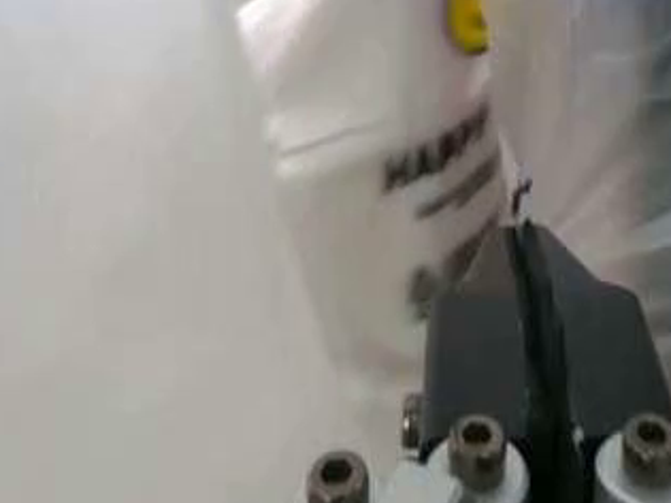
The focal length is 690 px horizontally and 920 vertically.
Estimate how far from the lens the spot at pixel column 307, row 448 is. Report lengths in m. 0.515m.
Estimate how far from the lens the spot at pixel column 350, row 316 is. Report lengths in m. 0.428m.
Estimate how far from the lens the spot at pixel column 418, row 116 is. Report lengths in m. 0.385m.
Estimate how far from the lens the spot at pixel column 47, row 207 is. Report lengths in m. 0.407m.
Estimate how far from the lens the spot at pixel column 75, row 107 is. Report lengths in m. 0.390m.
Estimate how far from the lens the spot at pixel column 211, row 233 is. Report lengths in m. 0.435m.
